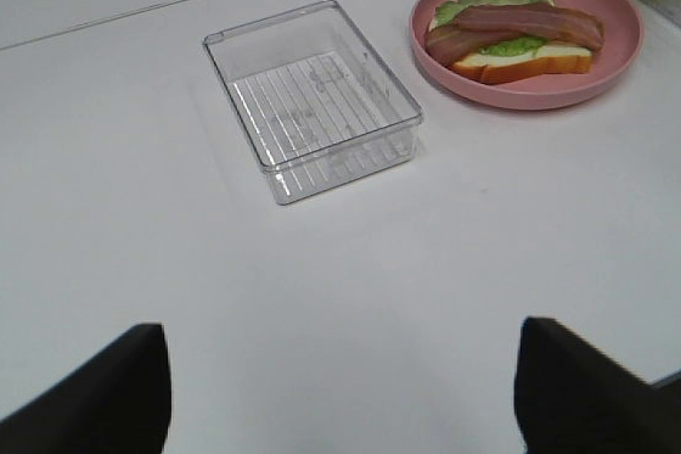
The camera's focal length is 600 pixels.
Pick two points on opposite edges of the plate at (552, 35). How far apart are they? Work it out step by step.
Actual span ≈ 20.3 cm
Opposite edges: (411, 35), (642, 35)
Span in pixels = 642 - 411 = 231 px
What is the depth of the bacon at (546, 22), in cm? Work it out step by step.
Actual span ≈ 12.7 cm
Opposite edges: (464, 10), (602, 31)
Span in pixels = √((602 - 464)² + (31 - 10)²) = 140 px
Distance = focal length × actual span / span in pixels = 600 × 12.7 / 140 = 54.4 cm
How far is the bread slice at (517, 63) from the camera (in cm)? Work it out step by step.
Actual span ≈ 12.0 cm
Opposite edges: (455, 72), (592, 54)
Span in pixels = √((592 - 455)² + (72 - 54)²) = 138 px
Distance = focal length × actual span / span in pixels = 600 × 12.0 / 138 = 52.2 cm
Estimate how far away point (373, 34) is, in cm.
61.7
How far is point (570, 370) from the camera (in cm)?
9.6
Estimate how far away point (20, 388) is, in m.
0.39
